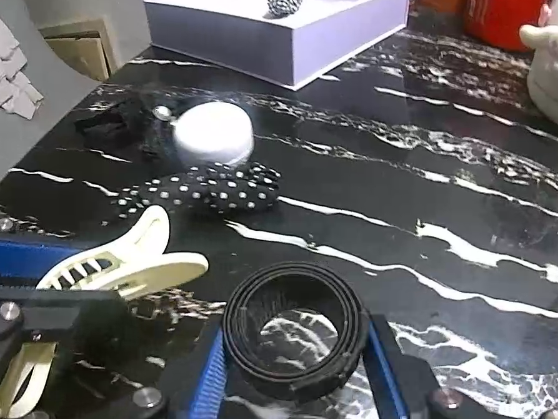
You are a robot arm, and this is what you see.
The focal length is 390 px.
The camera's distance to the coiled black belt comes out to 12.3 cm.
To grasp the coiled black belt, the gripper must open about 4.0 cm.
